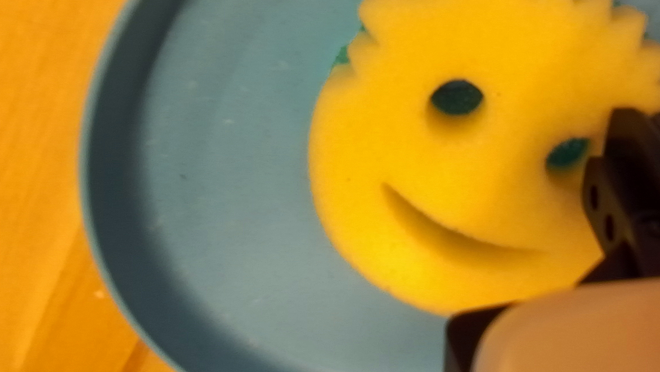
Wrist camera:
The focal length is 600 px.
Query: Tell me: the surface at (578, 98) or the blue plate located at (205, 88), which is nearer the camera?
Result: the surface at (578, 98)
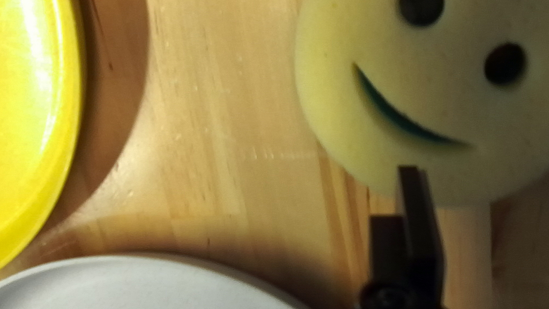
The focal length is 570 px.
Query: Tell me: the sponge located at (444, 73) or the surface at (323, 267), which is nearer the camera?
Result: the sponge located at (444, 73)
